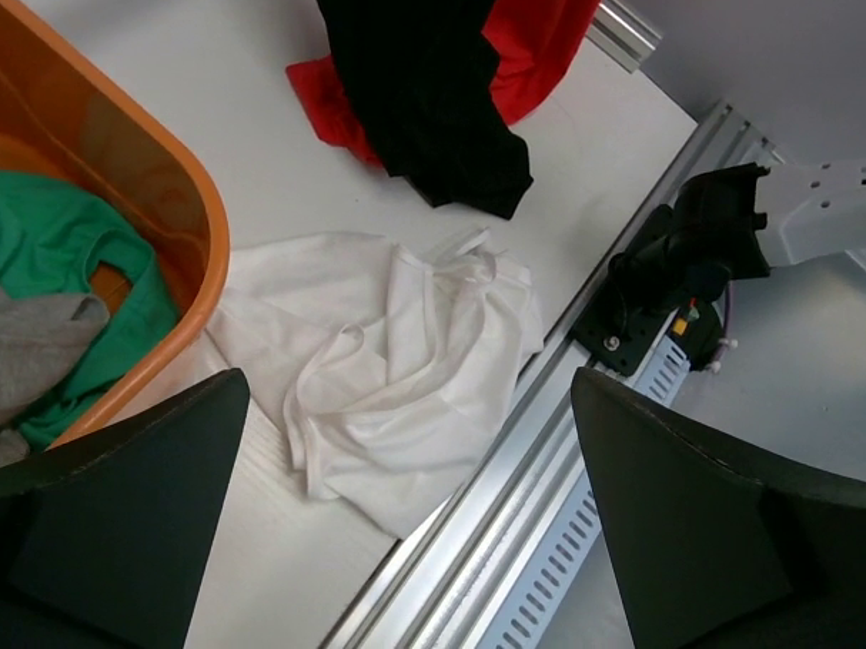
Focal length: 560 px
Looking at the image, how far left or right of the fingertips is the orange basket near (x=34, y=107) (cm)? 23.1 centimeters left
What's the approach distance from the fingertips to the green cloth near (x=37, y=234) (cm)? roughly 18.8 centimeters
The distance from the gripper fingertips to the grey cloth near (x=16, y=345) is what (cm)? roughly 25.7 centimeters
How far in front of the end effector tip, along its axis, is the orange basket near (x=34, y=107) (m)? roughly 0.231 meters
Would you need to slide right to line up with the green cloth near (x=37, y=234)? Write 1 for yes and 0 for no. 0
